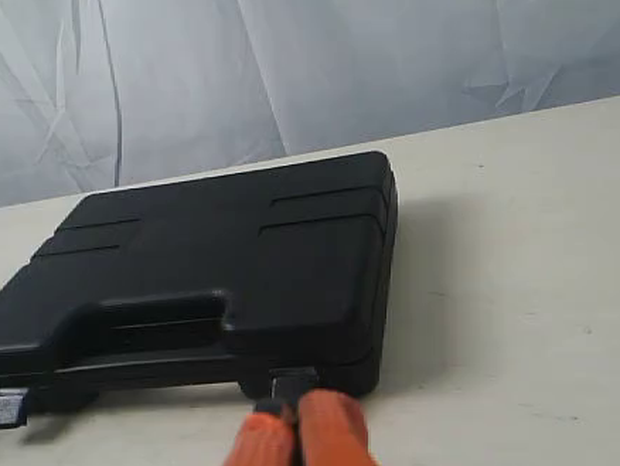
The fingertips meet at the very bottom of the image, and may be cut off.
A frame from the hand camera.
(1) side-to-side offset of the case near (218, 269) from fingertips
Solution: About 4.8 centimetres to the left, I think.
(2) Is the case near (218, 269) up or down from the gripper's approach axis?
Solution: It's down.
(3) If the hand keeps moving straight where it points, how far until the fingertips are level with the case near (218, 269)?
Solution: Around 31.1 centimetres to go.
